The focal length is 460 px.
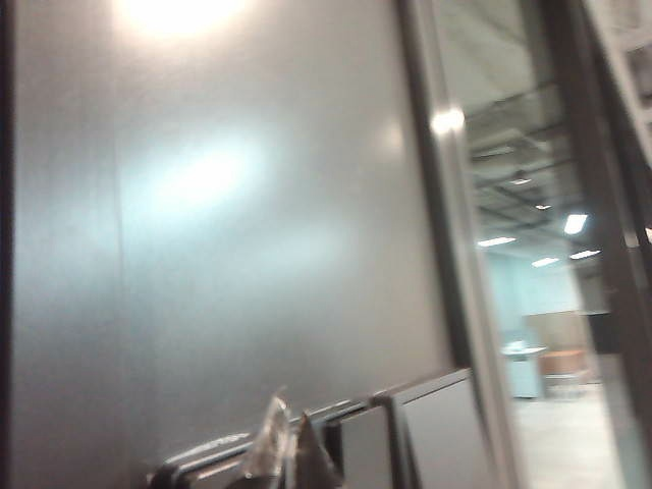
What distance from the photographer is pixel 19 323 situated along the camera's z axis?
0.095 m

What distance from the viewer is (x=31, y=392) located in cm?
9.4

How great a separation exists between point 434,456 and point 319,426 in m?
0.071

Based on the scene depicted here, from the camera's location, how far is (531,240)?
2.024 metres

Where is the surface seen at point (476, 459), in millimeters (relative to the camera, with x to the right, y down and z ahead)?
(69, 104, 226)

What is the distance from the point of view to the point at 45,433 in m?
0.094

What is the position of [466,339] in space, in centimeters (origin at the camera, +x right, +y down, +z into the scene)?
(7.7, 5.5, 27.0)

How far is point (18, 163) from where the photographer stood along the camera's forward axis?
0.335 ft

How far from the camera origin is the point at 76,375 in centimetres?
10.3

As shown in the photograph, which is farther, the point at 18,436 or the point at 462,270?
the point at 462,270

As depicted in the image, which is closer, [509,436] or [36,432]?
[36,432]

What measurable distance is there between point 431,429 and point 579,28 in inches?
67.22

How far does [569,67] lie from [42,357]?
1.768 meters

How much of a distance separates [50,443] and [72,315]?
2.7 centimetres

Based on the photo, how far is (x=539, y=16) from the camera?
1.654m

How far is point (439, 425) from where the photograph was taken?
0.678 feet

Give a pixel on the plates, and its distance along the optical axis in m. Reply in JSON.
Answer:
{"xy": [434, 434], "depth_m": 0.201}
